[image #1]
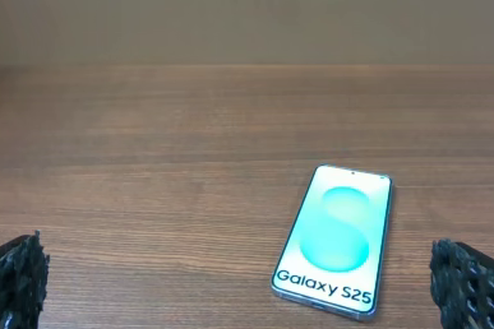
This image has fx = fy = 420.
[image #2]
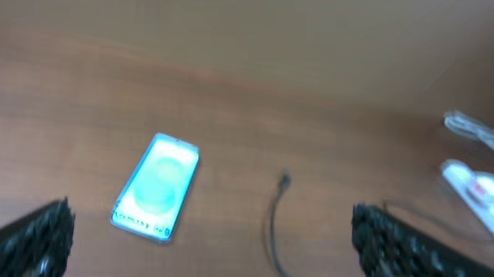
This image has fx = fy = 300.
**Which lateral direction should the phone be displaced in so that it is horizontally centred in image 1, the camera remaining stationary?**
Left

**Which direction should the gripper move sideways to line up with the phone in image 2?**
Left

